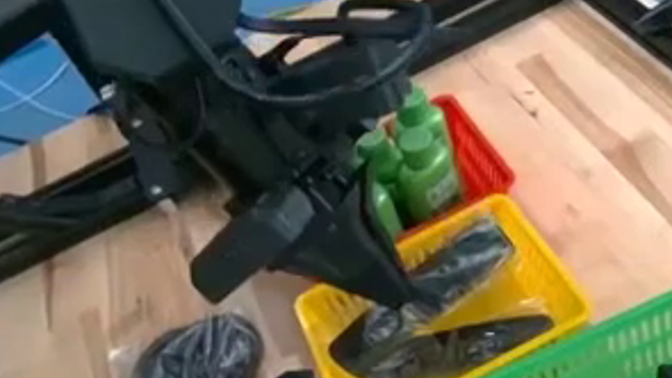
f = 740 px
Q: What's the span of the green bottle at column 429, row 187 along its longest direction?
A: Approximately 0.060 metres.
Q: Can I get the width of the green bottle at column 429, row 187?
A: Roughly 0.039 metres.
